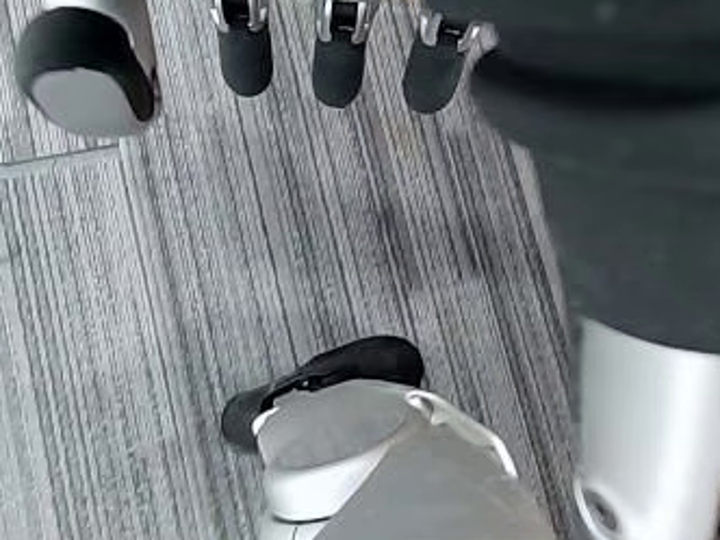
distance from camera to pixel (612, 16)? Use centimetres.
5.3 centimetres
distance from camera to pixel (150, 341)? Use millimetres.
587 millimetres
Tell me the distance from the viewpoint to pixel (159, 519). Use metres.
0.569 metres
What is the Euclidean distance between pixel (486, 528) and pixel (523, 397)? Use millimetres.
497 millimetres
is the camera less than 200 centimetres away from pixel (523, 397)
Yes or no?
yes
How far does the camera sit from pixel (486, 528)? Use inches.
6.7 inches
